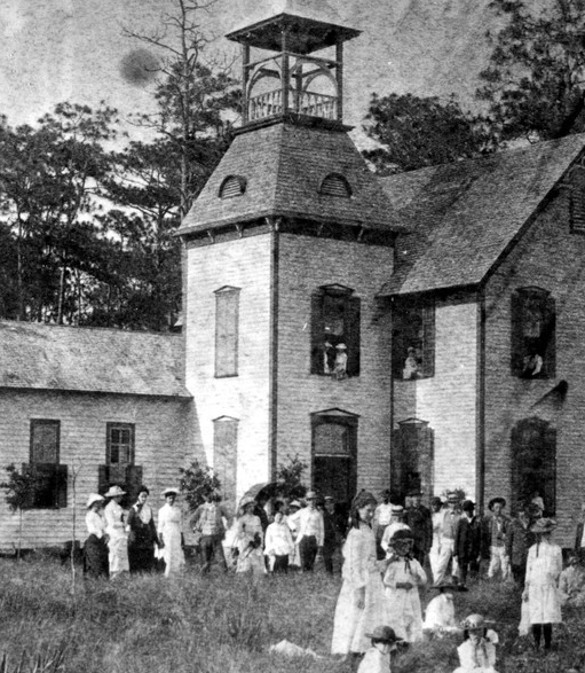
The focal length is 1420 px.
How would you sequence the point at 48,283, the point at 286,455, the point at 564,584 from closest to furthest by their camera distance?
1. the point at 564,584
2. the point at 286,455
3. the point at 48,283

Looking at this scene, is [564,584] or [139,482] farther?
[139,482]

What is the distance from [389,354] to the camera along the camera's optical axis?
30995 mm

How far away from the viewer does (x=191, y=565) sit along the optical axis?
80.5 ft

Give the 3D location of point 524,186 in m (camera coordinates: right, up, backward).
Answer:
(5.04, 3.25, -30.73)

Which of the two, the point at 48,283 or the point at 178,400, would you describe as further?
the point at 48,283

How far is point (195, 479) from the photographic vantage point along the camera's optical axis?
98.6 feet

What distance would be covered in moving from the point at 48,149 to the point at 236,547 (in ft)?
94.3

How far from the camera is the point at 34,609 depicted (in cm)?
1758

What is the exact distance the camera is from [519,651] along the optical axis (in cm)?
1631

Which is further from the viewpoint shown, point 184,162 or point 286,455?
point 184,162

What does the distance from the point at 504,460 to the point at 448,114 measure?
59.2 feet

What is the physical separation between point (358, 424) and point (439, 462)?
203cm

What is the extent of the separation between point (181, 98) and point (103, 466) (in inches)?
630

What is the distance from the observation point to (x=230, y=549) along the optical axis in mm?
23244

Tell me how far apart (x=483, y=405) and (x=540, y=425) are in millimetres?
1638

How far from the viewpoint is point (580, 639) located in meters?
16.9

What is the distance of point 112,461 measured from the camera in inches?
1193

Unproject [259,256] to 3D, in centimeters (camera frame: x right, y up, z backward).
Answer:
(-71, 171, -3026)

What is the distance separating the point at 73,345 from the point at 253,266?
4.37m

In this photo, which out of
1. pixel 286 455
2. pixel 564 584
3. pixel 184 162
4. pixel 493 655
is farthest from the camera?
pixel 184 162

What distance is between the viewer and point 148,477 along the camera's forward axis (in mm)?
30640

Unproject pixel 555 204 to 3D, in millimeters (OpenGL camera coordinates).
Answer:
(5682, 2841, -30588)
